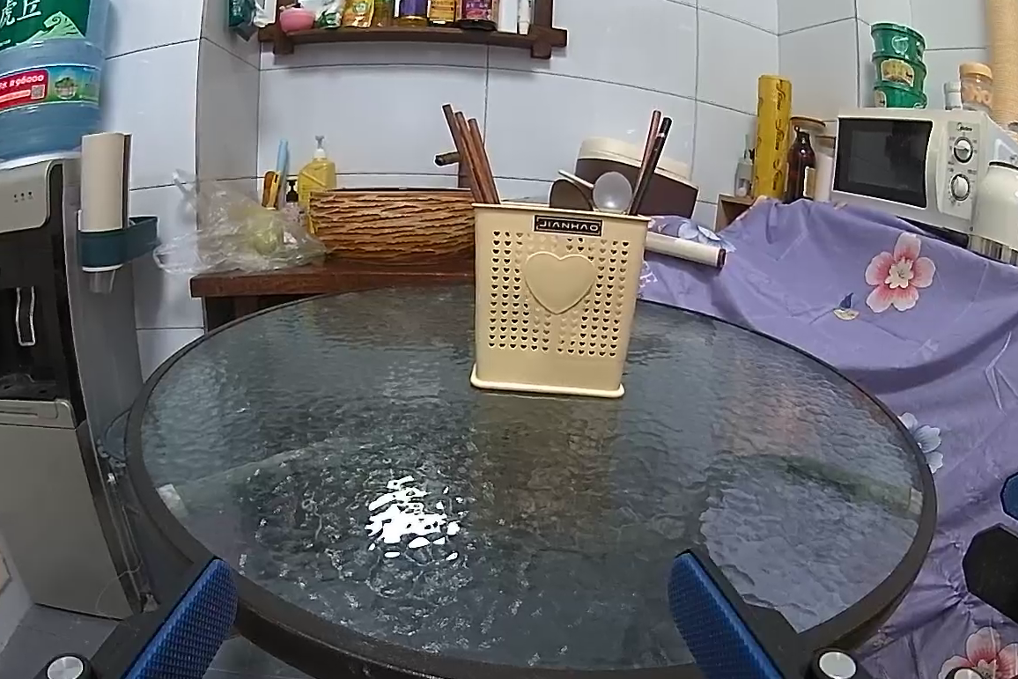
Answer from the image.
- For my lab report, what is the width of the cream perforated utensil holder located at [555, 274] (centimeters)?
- Approx. 13.1 centimeters
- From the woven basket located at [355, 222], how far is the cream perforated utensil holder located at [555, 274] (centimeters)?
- Approx. 64.5 centimeters
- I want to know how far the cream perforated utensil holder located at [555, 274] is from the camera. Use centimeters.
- Approx. 41.6 centimeters
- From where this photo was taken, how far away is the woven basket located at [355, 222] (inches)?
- Approx. 37.7 inches
